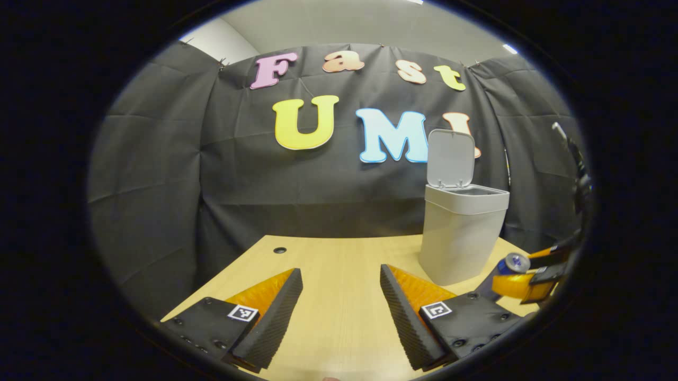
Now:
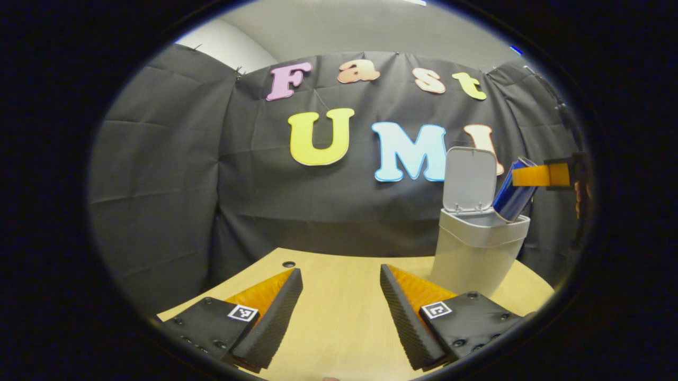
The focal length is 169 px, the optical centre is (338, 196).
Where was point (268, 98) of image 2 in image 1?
[252, 87]
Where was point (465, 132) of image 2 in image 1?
[444, 119]
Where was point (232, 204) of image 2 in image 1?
[215, 194]
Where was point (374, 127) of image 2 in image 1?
[358, 112]
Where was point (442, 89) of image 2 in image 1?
[423, 79]
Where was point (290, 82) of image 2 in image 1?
[275, 71]
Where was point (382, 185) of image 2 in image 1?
[367, 166]
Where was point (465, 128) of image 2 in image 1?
[444, 115]
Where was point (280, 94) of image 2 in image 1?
[265, 83]
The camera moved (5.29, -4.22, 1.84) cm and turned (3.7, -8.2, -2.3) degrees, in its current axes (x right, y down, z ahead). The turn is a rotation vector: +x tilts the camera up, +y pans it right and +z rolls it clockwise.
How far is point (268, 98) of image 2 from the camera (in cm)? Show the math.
In image 1: (252, 87)
Lens distortion: too large to triangulate
Depth by eye ≈ 83.9 cm
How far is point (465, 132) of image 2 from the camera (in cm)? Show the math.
In image 1: (444, 119)
Lens distortion: too large to triangulate
Depth by eye ≈ 63.5 cm
